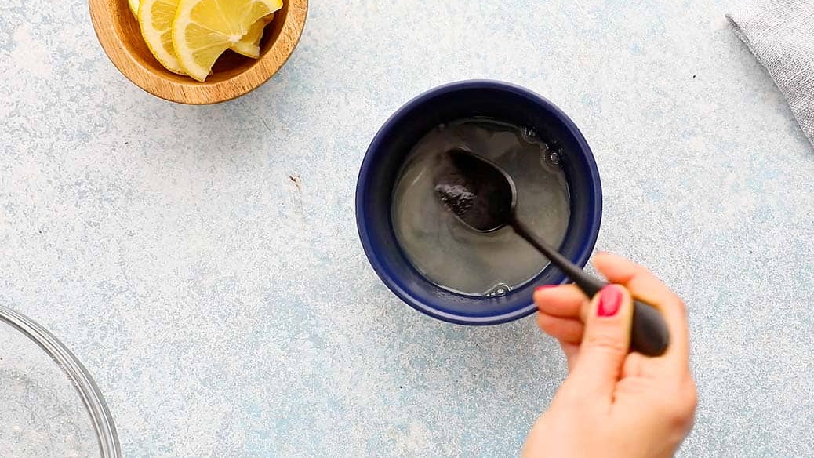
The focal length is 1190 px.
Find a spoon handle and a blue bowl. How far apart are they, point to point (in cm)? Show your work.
Spoon handle: at (589, 285), depth ≈ 56.4 cm
Blue bowl: at (401, 147), depth ≈ 63.9 cm
Offset in the image plane ≈ 11.6 cm
Depth offset = 63.9 − 56.4 = 7.5 cm
Total distance = √(offset in the image plane² + depth offset²) = √(11.6² + 7.5²) = 13.8 cm
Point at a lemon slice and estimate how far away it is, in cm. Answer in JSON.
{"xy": [166, 5], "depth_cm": 64.0}
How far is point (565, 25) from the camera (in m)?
0.691
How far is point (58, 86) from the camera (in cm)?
69.4
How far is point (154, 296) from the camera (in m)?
0.691
